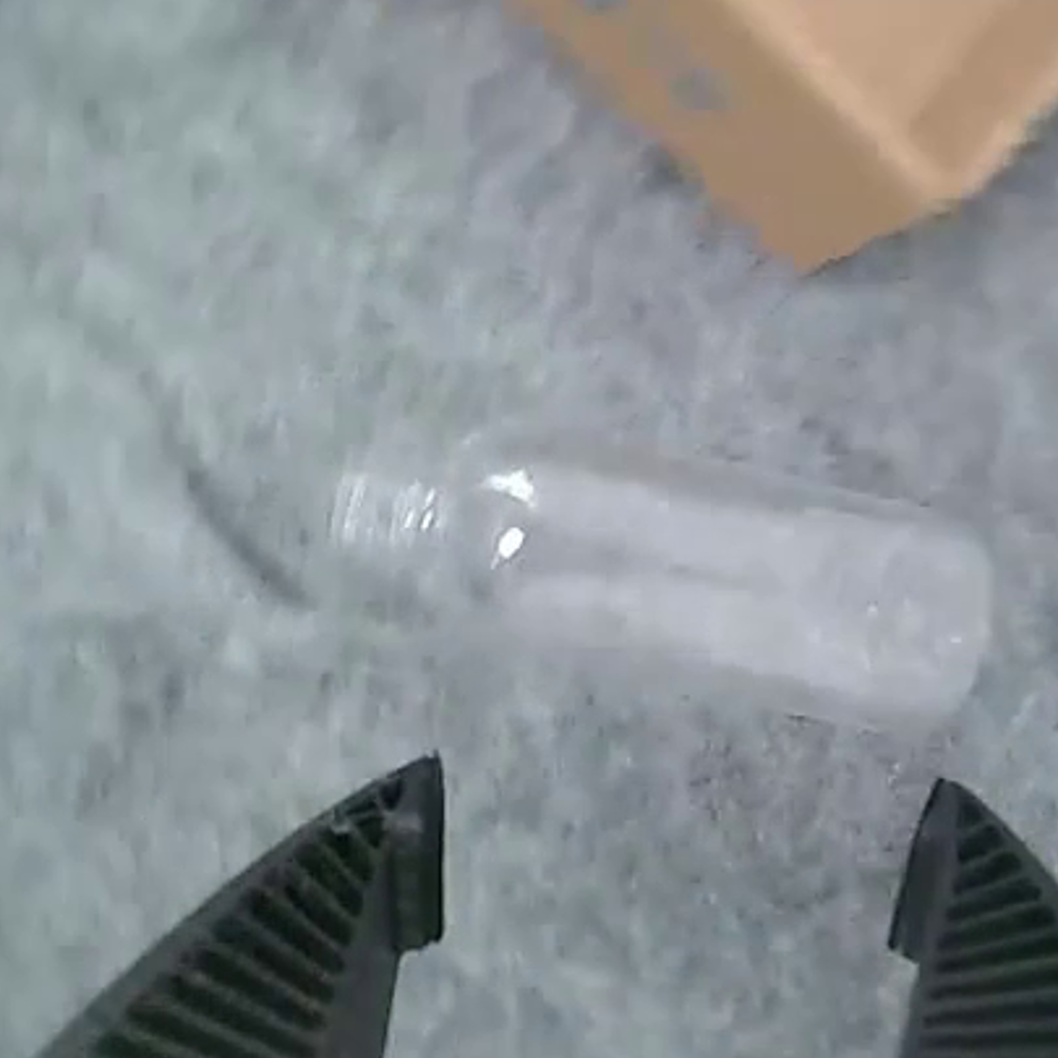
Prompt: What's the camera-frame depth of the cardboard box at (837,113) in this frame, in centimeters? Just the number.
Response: 17.9

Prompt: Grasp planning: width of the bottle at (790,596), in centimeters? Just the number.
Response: 4.4

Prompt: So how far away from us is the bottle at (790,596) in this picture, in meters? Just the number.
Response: 0.238

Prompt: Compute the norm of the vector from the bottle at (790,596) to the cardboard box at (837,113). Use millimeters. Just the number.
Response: 93

